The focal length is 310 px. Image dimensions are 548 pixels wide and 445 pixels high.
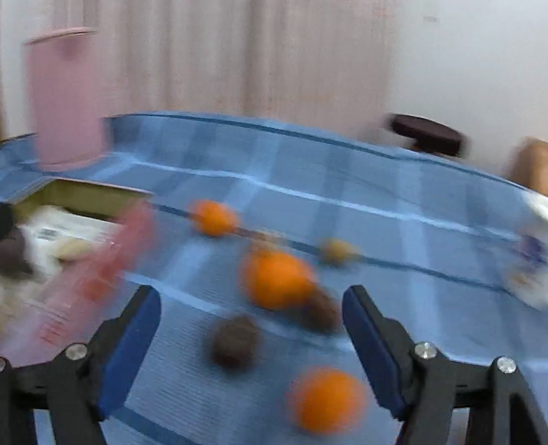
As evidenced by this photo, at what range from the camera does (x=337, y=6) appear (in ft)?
4.973

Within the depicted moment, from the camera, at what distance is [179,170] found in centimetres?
42.4

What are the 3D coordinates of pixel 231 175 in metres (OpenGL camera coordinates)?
(-0.057, 0.063, -0.404)

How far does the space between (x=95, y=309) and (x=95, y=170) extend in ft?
0.944

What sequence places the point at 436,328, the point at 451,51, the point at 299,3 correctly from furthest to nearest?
1. the point at 451,51
2. the point at 299,3
3. the point at 436,328

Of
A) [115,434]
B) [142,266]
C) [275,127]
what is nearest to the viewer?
[115,434]

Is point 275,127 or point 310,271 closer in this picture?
point 310,271

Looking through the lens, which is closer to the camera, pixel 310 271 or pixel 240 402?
pixel 240 402

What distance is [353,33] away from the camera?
5.695ft

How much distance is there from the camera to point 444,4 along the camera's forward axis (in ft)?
5.489

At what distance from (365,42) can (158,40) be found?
5.076 feet

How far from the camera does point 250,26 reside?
4.070 feet

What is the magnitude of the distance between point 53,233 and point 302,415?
293 millimetres

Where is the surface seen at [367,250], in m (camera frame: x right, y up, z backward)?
(0.096, -0.029, -0.300)

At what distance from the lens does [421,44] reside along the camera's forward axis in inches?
78.32

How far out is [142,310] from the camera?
3.64 inches

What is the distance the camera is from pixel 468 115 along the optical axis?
6.430ft

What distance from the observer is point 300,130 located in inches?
17.38

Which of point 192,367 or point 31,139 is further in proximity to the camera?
point 31,139

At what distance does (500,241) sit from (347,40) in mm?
1882

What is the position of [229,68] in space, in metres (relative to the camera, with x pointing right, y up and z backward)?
(-0.194, 0.714, -1.274)

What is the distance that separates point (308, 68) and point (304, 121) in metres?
0.327

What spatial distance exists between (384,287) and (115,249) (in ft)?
0.744
